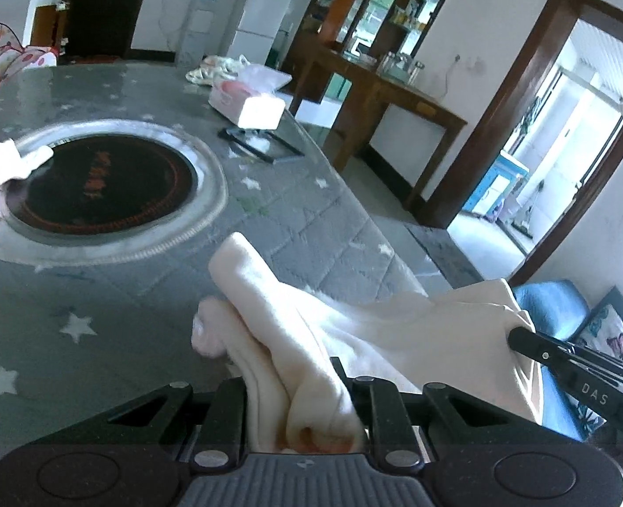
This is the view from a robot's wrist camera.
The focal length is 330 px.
> What is the true 3D distance from pixel <554, 107> to pixel <209, 111>? In millimeters, please. Tell me briefly.
I'd say 3894 mm.
> I want to know how far pixel <349, 258> is from the camera. In millimeters, please. Tell me briefly.
Approximately 350 mm.
> What's the spatial distance between pixel <395, 210> and pixel <444, 332>? In millimeters, please. Tell me briefly.
The distance is about 2067 mm.
> is the camera less than 200 mm away from pixel <280, 270>
no
> So how far away from us is pixel <268, 78> in this picture? In millimeters, please. Tell me briefly.
It's 520 mm away.
> How far does the camera sit from pixel <554, 107>? In millimeters, please. Tell me briefly.
2669 mm or so.
> How far away does pixel <209, 111> sit from the point where this was shot? In millimeters, please. Tell me briefly.
Roughly 535 mm.
> What's the distance to pixel <444, 332> from the camera position? In millimeters, please. Tell me briefly.
About 212 mm from the camera.
